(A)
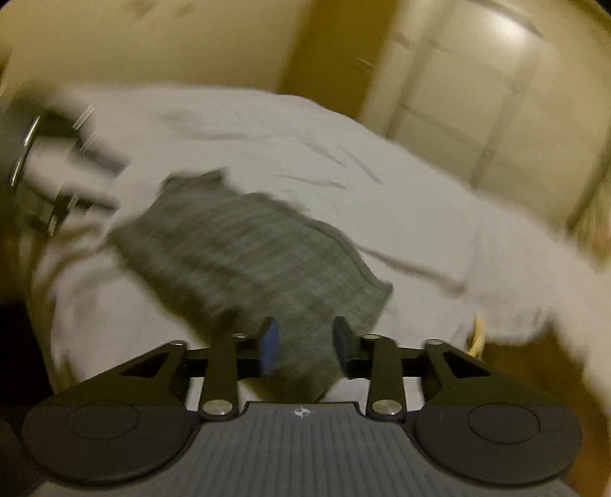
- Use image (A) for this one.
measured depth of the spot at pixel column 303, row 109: 1.002 meters
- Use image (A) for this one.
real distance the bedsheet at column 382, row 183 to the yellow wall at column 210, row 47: 1.840 meters
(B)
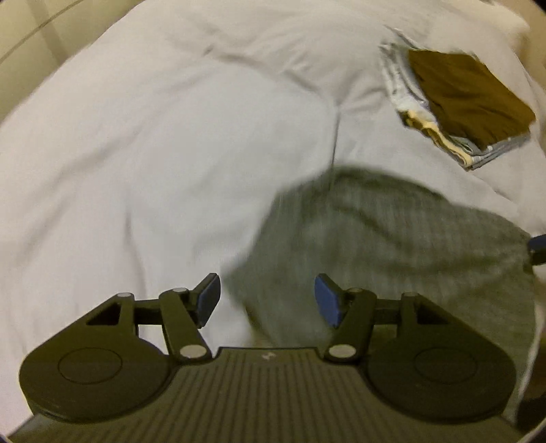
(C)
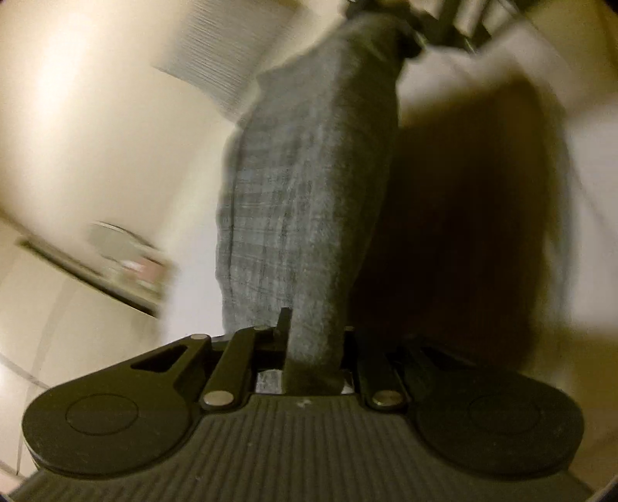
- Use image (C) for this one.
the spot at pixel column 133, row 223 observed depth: 1.358 meters
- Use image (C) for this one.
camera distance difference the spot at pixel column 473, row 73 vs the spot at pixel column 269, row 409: 0.130 meters
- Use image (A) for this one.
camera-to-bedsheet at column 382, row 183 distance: 0.635 meters
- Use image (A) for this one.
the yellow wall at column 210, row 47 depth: 1.539 meters
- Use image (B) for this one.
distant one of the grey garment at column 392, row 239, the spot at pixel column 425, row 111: the spot at pixel column 425, row 111
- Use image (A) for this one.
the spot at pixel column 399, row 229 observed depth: 0.473 meters
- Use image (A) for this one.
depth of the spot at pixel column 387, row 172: 0.710 meters
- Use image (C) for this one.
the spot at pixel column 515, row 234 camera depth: 0.131 meters
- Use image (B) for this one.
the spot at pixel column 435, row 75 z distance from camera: 0.312 meters
